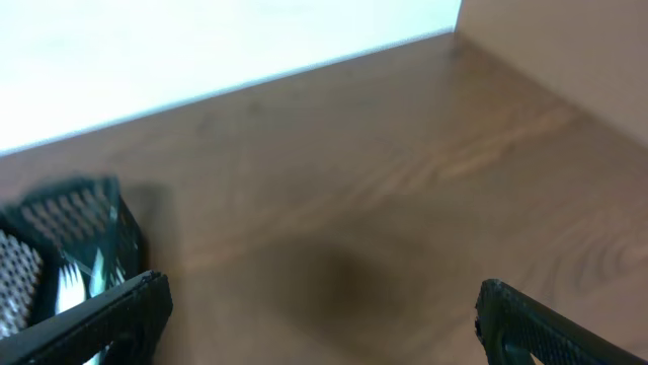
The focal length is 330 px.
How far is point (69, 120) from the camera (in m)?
0.547
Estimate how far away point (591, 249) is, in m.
0.342
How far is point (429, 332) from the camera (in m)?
0.304
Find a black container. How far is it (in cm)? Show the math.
Location: (71, 217)
Opposite edges: (44, 187), (89, 287)
Apparent span = √((89 − 44)² + (287 − 187)²) = 110 px
Actual span ≈ 11.9 cm
Depth = focal length × actual span ÷ apparent span = 330 × 11.9 ÷ 110 = 35.7 cm
